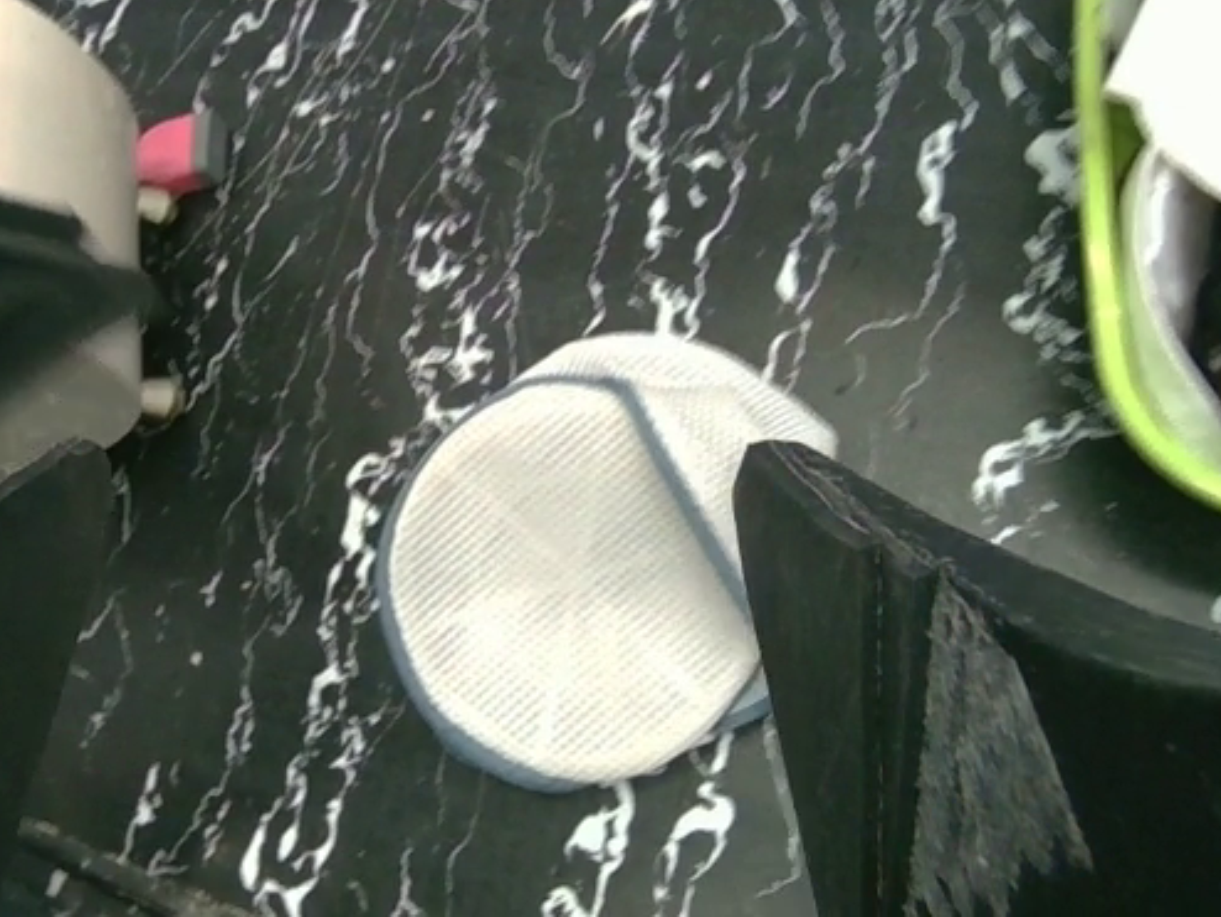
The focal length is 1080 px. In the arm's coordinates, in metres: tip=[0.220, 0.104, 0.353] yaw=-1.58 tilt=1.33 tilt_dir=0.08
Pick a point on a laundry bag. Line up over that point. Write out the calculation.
Laundry bag: at (1135, 362)
Going straight down, the gripper lands at: (717, 690)
Offset right in the picture: about 0.158 m
Offset up in the picture: about 0.096 m
Picture right, in the arm's axes = (cos(yaw), sin(yaw)) = (cos(-1.58), sin(-1.58)) = (-0.009, -1.000)
Picture up, in the arm's axes = (-sin(yaw), cos(yaw)) = (1.000, -0.009)
Move = offset right * picture right + offset up * picture up = 0.158 * (-0.009, -1.000) + 0.096 * (1.000, -0.009) = (0.095, -0.159) m
New position = tip + move = (0.220, 0.104) + (0.095, -0.159) = (0.315, -0.055) m
Distance to move = sqrt(0.095^2 + (-0.159)^2) = 0.185 m
Lined up to begin with (within 0.02 m)? 0.185 >= 0.02, so no
